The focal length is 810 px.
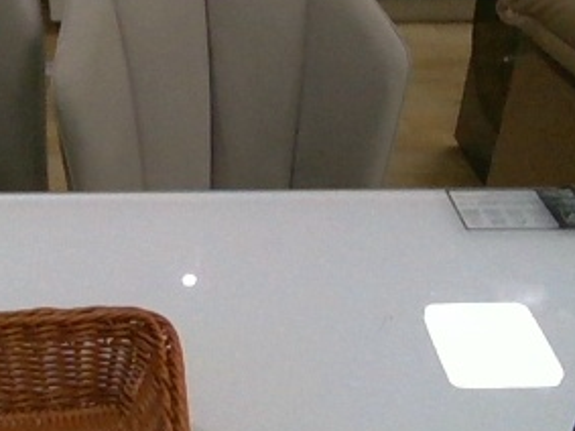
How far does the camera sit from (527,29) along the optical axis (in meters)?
1.641

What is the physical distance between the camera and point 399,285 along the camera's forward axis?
2.387ft

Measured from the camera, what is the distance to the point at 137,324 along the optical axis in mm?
513

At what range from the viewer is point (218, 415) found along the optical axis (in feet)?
1.804

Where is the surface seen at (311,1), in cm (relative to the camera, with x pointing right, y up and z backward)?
(2.8, 27.3, -105.7)

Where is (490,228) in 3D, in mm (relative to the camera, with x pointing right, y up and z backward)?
(194, -14, -821)

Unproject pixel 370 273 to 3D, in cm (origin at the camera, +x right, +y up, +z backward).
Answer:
(7.2, -5.2, -73.9)

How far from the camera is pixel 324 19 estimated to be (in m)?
1.053

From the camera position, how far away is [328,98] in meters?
1.080

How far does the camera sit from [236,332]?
637 mm

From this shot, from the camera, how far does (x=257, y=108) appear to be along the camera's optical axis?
1.084 metres

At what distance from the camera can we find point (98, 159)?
976 millimetres

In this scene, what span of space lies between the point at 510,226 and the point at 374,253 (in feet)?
0.483
